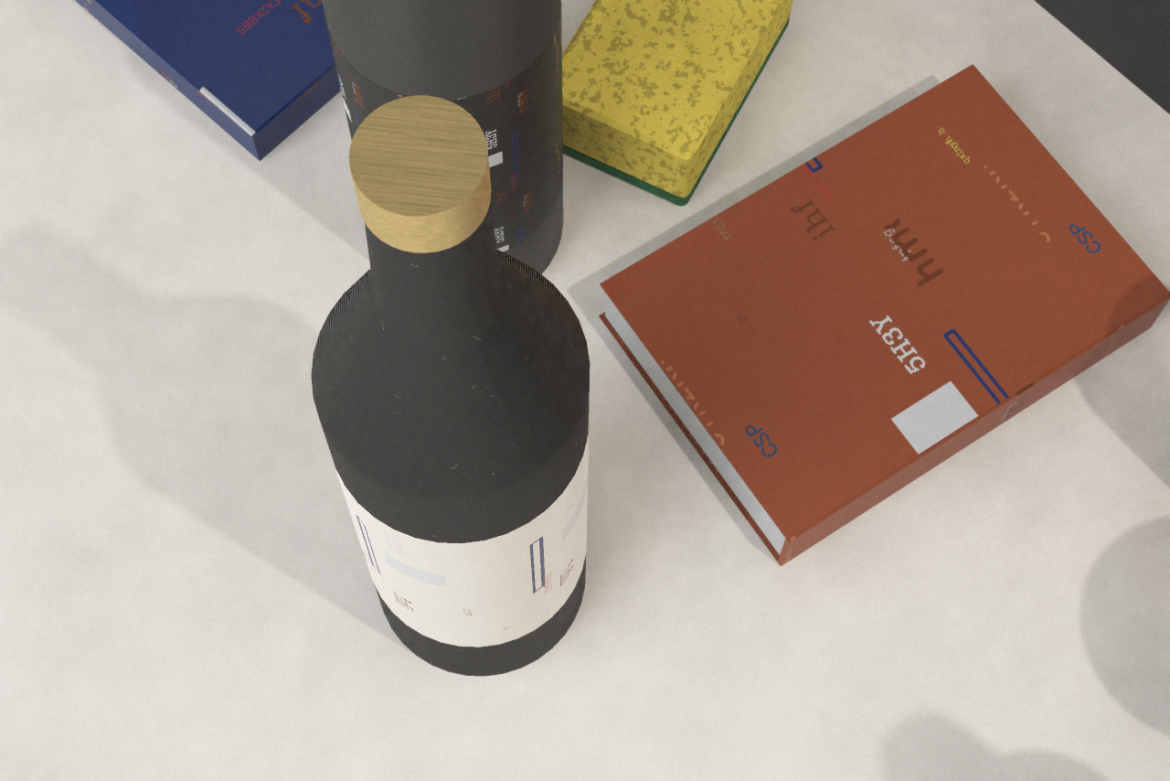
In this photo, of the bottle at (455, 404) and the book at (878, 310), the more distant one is the book.
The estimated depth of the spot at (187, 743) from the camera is 0.654 m.
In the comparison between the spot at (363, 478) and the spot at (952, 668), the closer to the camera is the spot at (363, 478).
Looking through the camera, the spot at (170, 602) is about 0.674 m away.
